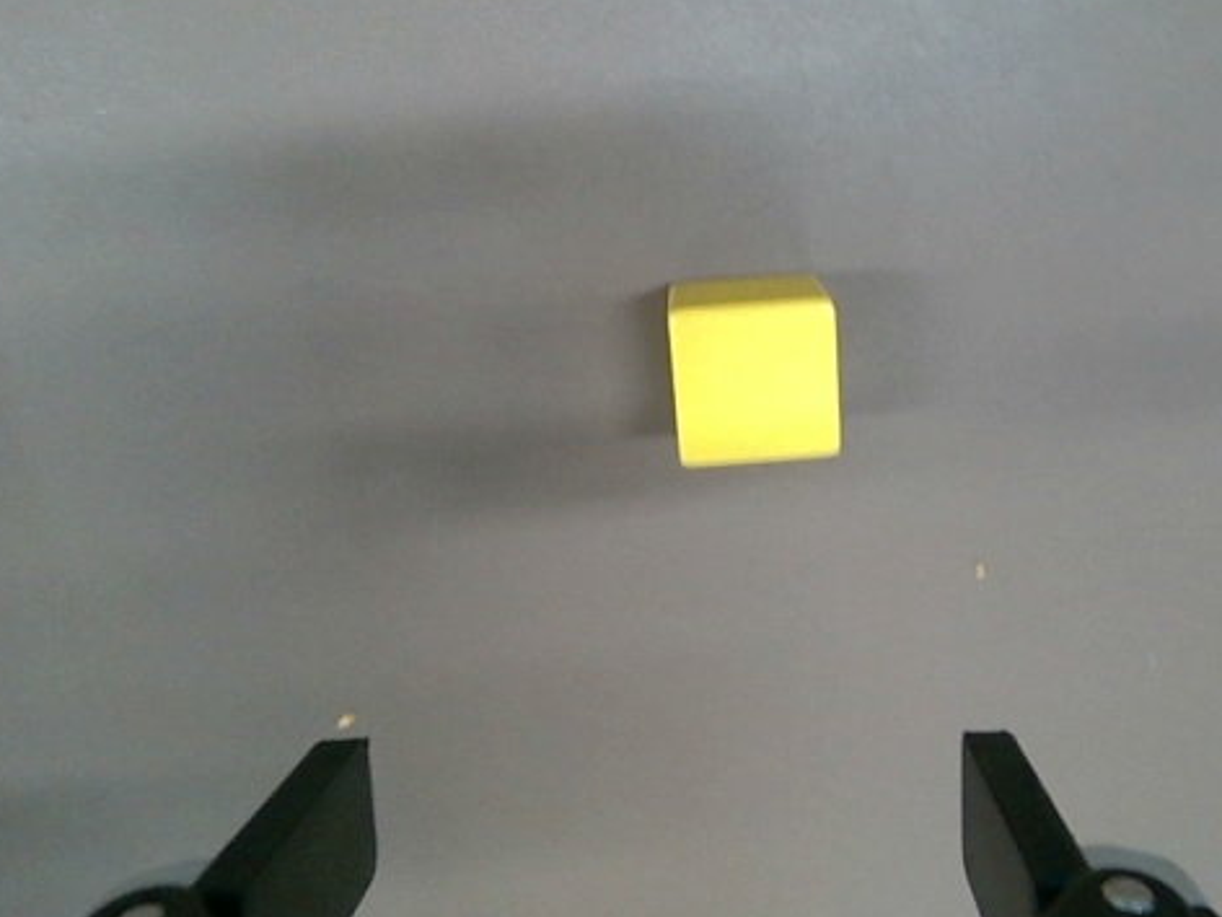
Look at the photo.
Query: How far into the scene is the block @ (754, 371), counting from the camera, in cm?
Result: about 29.8 cm
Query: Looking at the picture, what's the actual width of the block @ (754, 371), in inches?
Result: about 2.0 in
